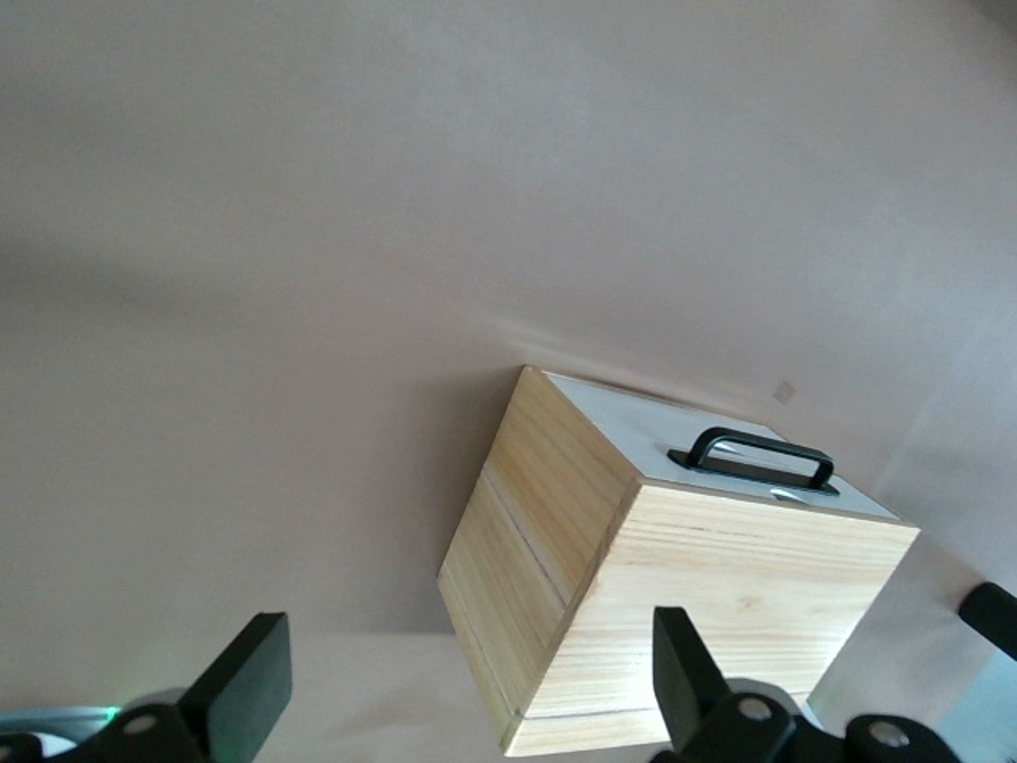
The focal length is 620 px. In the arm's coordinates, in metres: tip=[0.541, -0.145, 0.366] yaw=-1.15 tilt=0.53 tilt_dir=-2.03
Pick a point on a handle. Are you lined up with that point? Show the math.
Handle: pixel (755, 457)
Going straight down, the gripper lands at: (327, 258)
Offset right in the picture: about 0.328 m
Offset up in the picture: about -0.184 m
Picture right, in the arm's axes = (cos(yaw), sin(yaw)) = (cos(-1.15), sin(-1.15)) = (0.408, -0.913)
Picture up, in the arm's axes = (-sin(yaw), cos(yaw)) = (0.913, 0.408)
Move = offset right * picture right + offset up * picture up = 0.328 * (0.408, -0.913) + (-0.184) * (0.913, 0.408) = (-0.034, -0.375) m
New position = tip + move = (0.541, -0.145) + (-0.034, -0.375) = (0.507, -0.520) m
Distance to move = sqrt((-0.034)^2 + (-0.375)^2) = 0.377 m
Lined up (within 0.02 m)? 0.377 >= 0.02, so no
